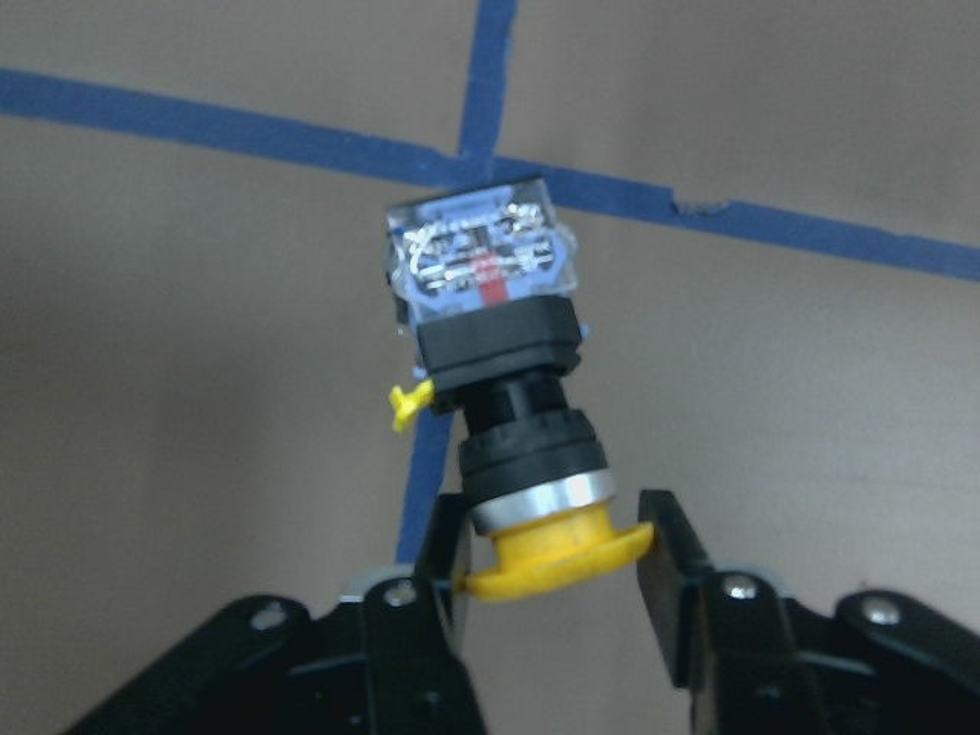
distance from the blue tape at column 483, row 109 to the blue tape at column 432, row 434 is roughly 85 millimeters
